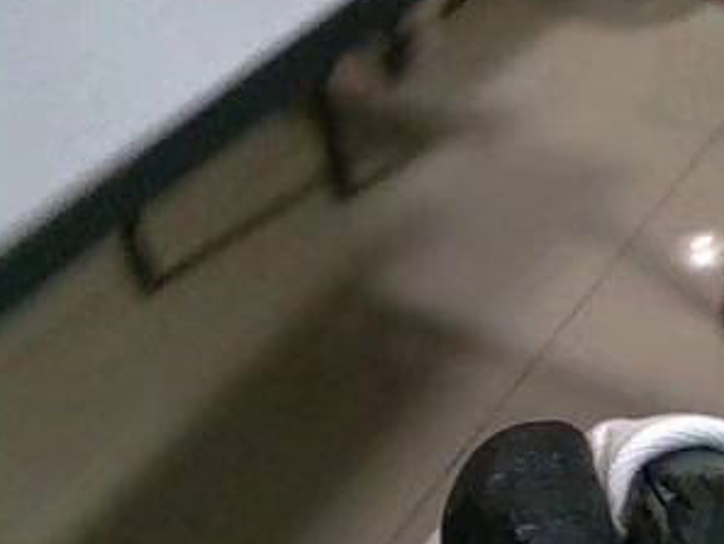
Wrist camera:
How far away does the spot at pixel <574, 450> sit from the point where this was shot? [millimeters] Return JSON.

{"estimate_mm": 85}

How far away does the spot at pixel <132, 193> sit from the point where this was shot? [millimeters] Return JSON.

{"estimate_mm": 273}

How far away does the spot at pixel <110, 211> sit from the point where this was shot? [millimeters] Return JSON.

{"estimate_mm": 269}

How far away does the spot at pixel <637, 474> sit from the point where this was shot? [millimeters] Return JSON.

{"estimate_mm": 80}

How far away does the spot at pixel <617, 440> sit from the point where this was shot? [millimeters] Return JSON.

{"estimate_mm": 85}

